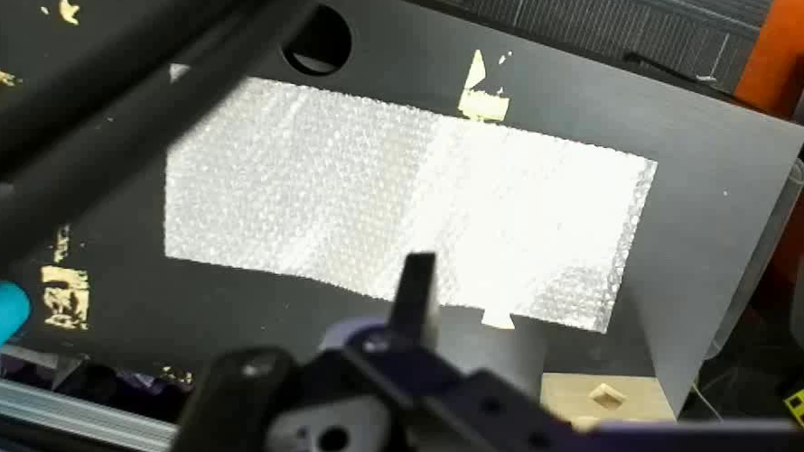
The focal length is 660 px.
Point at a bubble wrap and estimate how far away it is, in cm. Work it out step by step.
Pixel: (326, 181)
Opposite edges: (384, 298), (421, 111)
Apparent size = √((421 − 384)² + (298 − 111)²) = 191 px
Actual size ≈ 21.9 cm
Depth = focal length × actual size / apparent size = 660 × 21.9 / 191 = 75.7 cm
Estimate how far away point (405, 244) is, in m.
0.742
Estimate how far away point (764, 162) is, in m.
0.746
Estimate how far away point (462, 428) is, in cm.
8.7
